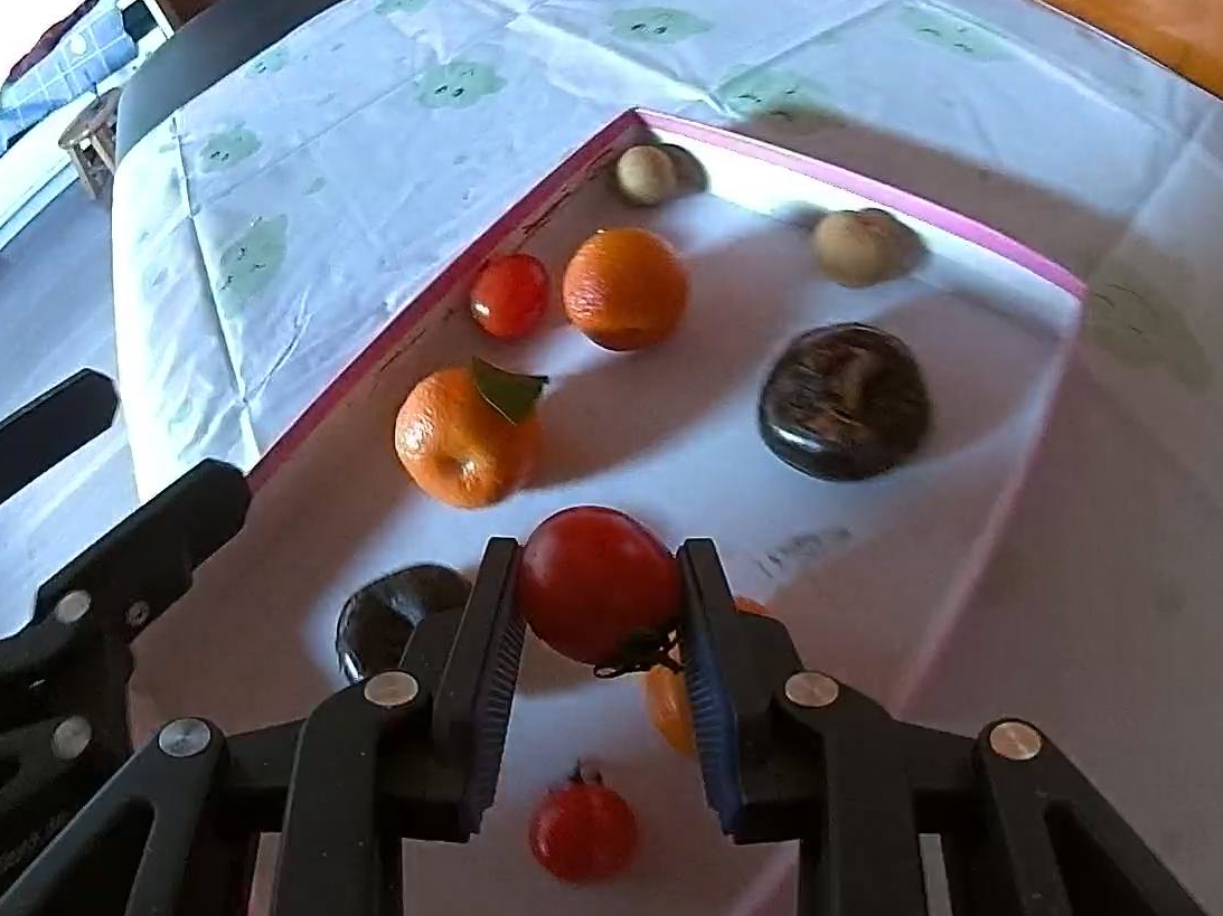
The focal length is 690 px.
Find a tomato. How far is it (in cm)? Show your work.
Position in the image: (598, 596)
Opposite edges: (529, 622), (661, 539)
Span in the image = √((661 - 529)² + (622 - 539)²) = 156 px
Actual span ≈ 2.5 cm
Depth = focal length × actual span / span in the image = 690 × 2.5 / 156 = 11.1 cm
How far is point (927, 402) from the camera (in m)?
0.176
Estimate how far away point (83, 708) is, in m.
0.076
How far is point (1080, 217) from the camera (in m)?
0.222
